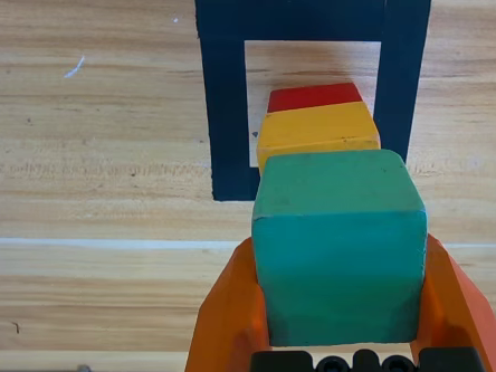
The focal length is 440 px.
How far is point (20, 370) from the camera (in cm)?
30.8
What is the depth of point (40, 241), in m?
0.25
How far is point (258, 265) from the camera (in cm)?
11.1
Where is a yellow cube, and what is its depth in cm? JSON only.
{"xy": [316, 132], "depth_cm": 14.8}
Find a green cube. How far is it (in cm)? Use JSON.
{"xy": [337, 246], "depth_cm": 10.8}
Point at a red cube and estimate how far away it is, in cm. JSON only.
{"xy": [314, 96], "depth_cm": 18.9}
